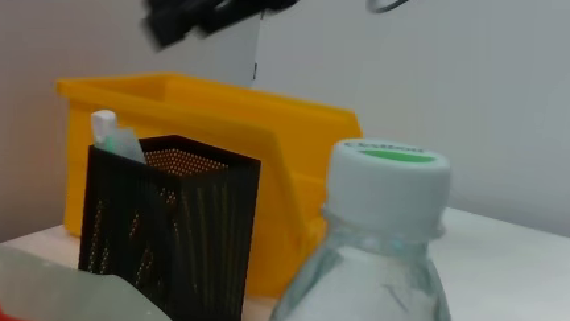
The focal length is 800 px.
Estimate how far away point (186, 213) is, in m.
0.428
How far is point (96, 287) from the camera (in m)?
0.397
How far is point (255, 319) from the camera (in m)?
0.519
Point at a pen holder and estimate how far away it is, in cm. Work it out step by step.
Location: (166, 222)
Edges: (82, 237), (248, 255)
Span in the image = sqrt((248 - 82)^2 + (255 - 237)^2) = 167 px
Real span: about 9.6 cm
Distance = focal length * real span / span in the image = 800 * 9.6 / 167 = 46.0 cm
